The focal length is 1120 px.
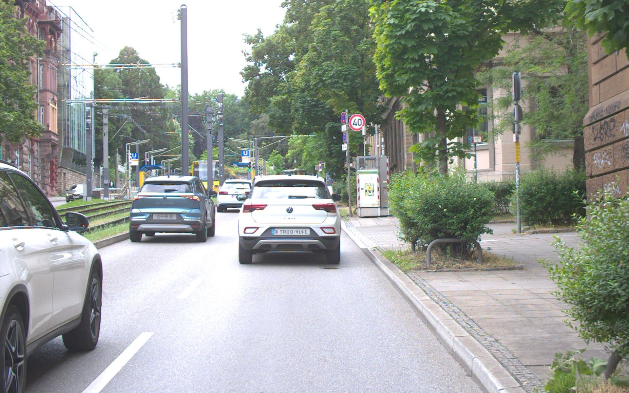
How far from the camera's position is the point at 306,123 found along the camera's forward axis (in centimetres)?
6665

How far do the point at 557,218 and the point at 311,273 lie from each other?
8539 millimetres

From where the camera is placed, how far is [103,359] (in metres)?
9.28

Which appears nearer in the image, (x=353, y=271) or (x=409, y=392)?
(x=409, y=392)

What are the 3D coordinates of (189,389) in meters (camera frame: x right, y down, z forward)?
(-0.88, 1.40, 8.05)

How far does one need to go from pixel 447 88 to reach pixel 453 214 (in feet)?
6.90

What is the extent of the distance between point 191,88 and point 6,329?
147 ft

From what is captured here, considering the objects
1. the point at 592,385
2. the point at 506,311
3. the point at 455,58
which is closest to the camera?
the point at 592,385

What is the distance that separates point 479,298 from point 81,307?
17.0 feet

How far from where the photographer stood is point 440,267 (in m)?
15.7

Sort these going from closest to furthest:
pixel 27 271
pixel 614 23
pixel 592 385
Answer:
pixel 614 23
pixel 592 385
pixel 27 271

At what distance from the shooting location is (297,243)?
1830cm

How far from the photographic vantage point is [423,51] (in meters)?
16.5

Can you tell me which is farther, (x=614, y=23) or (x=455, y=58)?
(x=455, y=58)

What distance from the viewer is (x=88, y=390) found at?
317 inches

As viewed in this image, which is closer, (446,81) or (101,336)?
(101,336)

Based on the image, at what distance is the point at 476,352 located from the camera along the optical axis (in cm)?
892

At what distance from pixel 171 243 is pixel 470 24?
35.9 ft

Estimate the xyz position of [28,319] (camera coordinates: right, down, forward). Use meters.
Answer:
(-1.80, 0.80, 7.11)

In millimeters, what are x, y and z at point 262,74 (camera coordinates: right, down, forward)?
(-2705, -6418, 61273)

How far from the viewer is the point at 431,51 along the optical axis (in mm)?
16452

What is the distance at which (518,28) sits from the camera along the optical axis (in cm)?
1746

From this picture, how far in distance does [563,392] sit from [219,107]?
71.7 m
